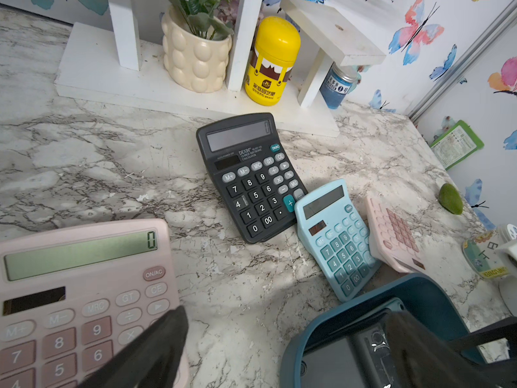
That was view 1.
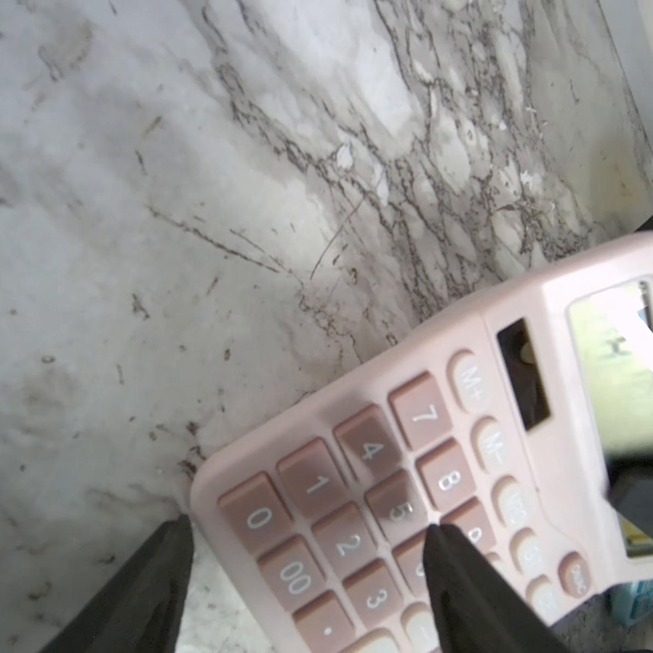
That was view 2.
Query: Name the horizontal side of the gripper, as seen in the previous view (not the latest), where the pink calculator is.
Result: left
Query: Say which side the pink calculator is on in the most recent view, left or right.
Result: right
